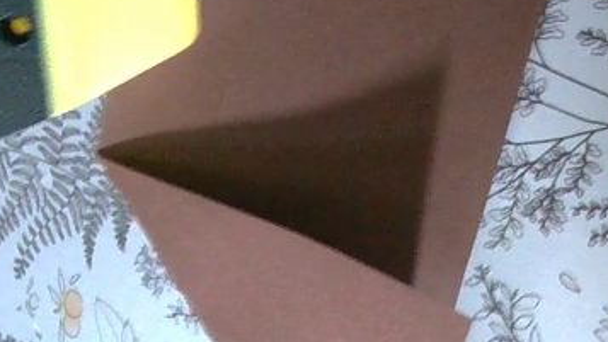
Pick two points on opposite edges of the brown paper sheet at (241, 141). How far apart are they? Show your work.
Real size ~ 9.6 cm
Edge pixels: (107, 108), (482, 200)
Size in pixels = sqrt((482 - 107)**2 + (200 - 108)**2) = 386 px
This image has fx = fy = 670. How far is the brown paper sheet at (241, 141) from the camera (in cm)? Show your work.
Distance from the camera = focal length * real size / size in pixels = 670 * 9.6 / 386 = 16.7 cm
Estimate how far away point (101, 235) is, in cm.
24.1
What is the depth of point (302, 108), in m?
0.162
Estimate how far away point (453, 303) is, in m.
0.169
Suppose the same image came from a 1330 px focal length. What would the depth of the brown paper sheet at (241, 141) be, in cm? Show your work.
Distance from the camera = focal length * real size / size in pixels = 1330 * 9.6 / 386 = 33.1 cm
